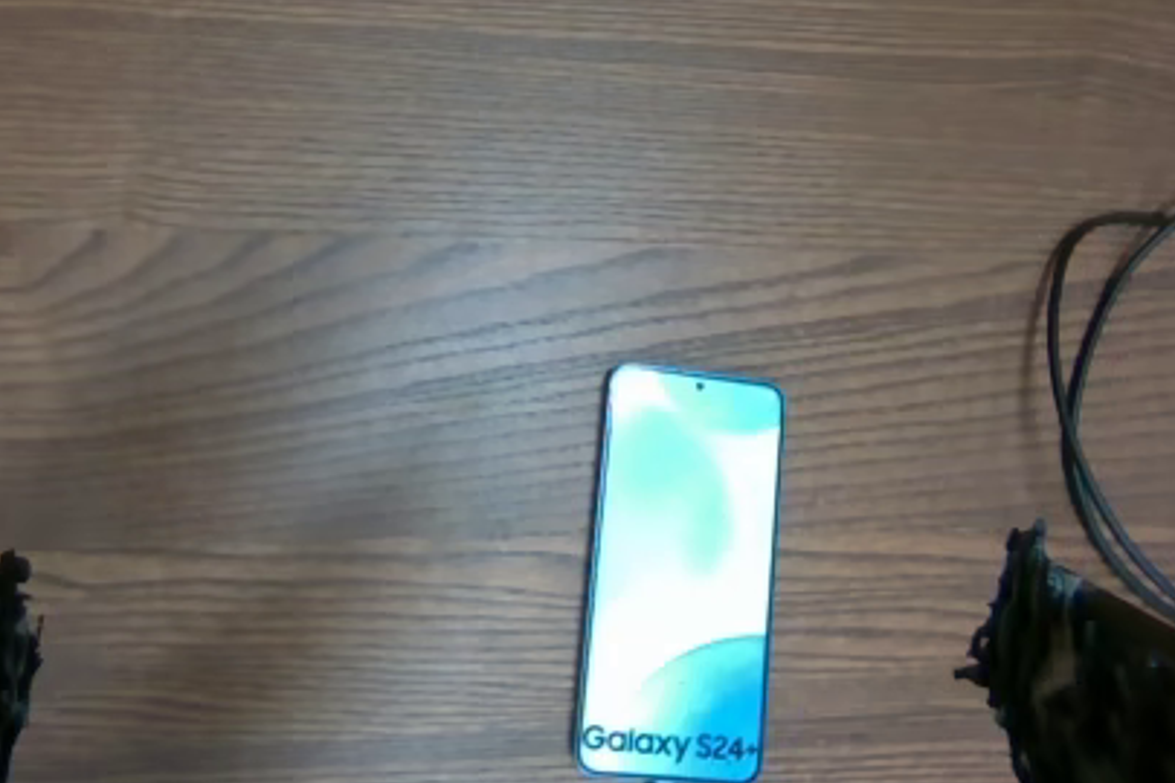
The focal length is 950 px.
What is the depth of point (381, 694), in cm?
35.7
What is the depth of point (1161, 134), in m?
0.452
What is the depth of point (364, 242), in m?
0.383
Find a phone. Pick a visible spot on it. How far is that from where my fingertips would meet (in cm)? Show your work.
Where the fingertips would meet: at (471, 619), depth ≈ 9.5 cm
Phone: at (689, 497), depth ≈ 37.9 cm
Forward = object depth - fingertip depth = 37.9 - 9.5 = 28.4 cm
Right of the fingertips ≈ 8.5 cm
Down from the fingertips ≈ 5.1 cm
Straight-line distance = √(forward² + right² + down²) = √(28.4² + 8.5² + 5.1²) = 30.1 cm
